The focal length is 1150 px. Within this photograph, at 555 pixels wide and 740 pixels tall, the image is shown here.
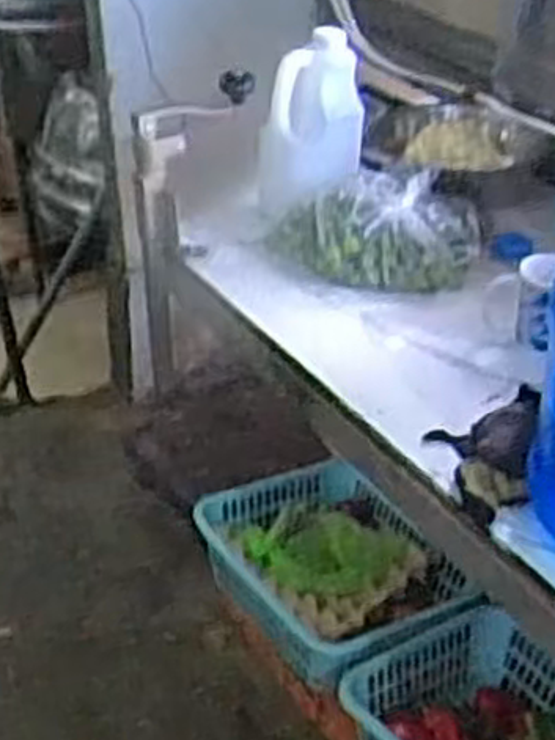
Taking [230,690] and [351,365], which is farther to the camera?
[230,690]

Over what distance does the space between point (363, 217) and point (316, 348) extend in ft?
0.653

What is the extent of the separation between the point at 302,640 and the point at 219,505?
32.9cm

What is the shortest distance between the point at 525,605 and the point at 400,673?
47.5 centimetres

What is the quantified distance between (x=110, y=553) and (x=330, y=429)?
2.914 feet

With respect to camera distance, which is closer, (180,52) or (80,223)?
(180,52)

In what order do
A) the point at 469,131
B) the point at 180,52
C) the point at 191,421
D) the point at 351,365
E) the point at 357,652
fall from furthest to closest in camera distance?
the point at 191,421 > the point at 180,52 > the point at 469,131 > the point at 357,652 > the point at 351,365

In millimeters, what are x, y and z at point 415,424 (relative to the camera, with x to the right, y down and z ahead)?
(149, 60, 1236)

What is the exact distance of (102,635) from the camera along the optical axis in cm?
189.0

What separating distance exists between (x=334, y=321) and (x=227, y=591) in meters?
0.593

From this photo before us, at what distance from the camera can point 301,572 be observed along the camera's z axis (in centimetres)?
169.5

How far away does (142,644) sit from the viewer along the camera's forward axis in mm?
1859

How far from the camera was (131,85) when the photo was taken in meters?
2.052

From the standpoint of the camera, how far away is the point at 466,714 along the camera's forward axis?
4.854 ft

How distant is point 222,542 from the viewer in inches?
67.62

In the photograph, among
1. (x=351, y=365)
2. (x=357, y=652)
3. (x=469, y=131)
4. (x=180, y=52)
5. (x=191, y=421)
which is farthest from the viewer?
(x=191, y=421)

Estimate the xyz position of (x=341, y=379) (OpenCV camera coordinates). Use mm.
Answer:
(74, 12, 1322)

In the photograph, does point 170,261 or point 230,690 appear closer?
point 170,261

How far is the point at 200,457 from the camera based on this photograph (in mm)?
2252

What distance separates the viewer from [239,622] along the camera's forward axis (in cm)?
184.5

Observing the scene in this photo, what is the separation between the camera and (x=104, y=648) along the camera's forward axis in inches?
73.50

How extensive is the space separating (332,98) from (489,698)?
84.2 cm

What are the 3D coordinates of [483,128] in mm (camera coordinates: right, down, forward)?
(293, -341, 1646)
